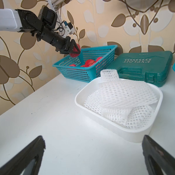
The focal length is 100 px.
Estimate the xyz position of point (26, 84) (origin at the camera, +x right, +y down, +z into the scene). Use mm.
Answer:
(-423, -21, 705)

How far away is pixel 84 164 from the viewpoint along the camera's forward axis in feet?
0.776

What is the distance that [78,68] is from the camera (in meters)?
0.454

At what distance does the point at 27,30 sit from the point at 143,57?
19.66 inches

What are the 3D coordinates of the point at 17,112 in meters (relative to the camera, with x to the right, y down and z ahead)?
(-0.374, 0.122, 0.540)

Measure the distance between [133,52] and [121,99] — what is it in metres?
0.387

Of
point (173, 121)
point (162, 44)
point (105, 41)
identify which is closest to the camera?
point (173, 121)

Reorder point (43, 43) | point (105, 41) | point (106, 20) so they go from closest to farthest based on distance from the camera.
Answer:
1. point (106, 20)
2. point (105, 41)
3. point (43, 43)

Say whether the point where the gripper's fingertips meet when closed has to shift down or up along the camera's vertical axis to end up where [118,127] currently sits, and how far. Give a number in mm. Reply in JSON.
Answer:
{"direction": "down", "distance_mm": 36}

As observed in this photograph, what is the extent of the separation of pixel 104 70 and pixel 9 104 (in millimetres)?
665

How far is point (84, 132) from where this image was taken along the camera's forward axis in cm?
30.3

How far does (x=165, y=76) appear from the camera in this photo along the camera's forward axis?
0.325m

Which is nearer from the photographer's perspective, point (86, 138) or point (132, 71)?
point (86, 138)

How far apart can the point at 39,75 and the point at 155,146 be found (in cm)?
80.0

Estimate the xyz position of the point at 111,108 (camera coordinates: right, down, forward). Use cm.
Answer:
(6.4, 5.2, 25.7)

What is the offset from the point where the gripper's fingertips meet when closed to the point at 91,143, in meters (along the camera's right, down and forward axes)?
(0.006, 0.093, 0.174)

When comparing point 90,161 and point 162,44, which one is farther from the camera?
point 162,44

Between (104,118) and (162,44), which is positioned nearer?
(104,118)

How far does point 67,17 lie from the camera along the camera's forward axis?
27.54 inches

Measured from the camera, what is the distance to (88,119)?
1.113 feet

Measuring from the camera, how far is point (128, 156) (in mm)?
217

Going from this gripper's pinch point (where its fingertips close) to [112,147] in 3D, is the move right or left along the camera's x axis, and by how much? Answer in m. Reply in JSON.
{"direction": "right", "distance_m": 0.057}

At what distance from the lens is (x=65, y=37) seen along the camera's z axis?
1.683ft

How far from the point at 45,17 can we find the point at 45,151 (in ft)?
1.607

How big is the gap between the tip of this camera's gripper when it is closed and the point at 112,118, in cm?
17.1

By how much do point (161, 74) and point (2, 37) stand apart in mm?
806

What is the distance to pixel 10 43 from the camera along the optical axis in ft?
1.977
